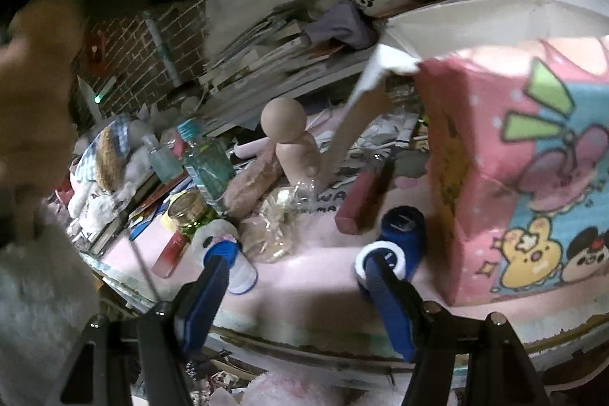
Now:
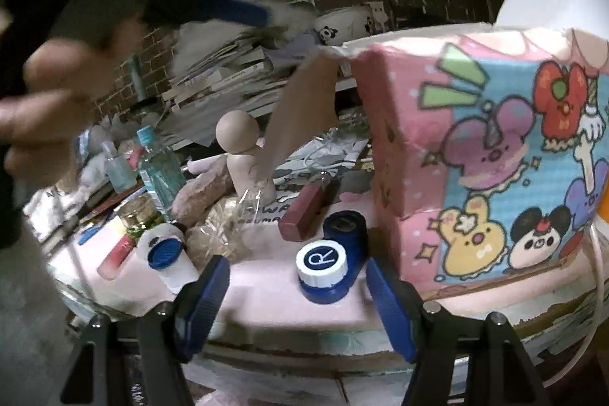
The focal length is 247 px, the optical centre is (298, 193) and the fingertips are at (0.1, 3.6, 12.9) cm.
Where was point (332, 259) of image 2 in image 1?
[391, 264]
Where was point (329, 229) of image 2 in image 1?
[387, 227]
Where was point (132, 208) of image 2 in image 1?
[182, 207]
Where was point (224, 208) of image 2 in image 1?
[277, 200]
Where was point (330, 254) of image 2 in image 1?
[389, 257]
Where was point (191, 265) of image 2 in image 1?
[247, 264]
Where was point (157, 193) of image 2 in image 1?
[206, 185]
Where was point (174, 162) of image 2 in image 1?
[219, 148]
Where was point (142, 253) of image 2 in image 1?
[197, 254]
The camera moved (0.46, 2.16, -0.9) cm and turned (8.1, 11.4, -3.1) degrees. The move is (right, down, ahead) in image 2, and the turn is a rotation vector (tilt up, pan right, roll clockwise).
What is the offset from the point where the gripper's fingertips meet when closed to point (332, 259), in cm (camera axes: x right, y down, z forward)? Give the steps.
Match in image 1: (391, 264)
Lens distortion: small
With the camera's turn undone = (391, 264) rotated by (-8.1, -11.4, 3.1) degrees = (337, 303)
Shift in y = 303 − 259 = 44 px
Pixels from centre = 303 − 193 = 110 px
Depth = (focal length × move down − pixels from centre × move ahead) ÷ shift = (247 × 2.16 − 110 × (-0.9)) ÷ 44 = (533.52 − (-99)) ÷ 44 = 632.52 ÷ 44 = 14.4 cm
Right of the camera ≈ 2.1 cm
Down from the camera ≈ 4.0 cm
From the fingertips = (right, down, depth) − fingertips = (2.1, 4.0, 14.4) − (0.1, 3.6, 12.9) = (2.0, 0.4, 1.5) cm
Between the fingers? maybe
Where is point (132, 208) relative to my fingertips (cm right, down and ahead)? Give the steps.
Match in image 1: (182, 207)
Lens distortion: too large to triangulate
Depth by eye ≈ 21.1 cm
Right of the camera ≈ -17.0 cm
Down from the camera ≈ 1.6 cm
From the fingertips = (right, down, depth) − fingertips = (-17.0, 1.6, 21.1) − (0.1, 3.6, 12.9) = (-17.1, -2.0, 8.2) cm
Between the fingers? no
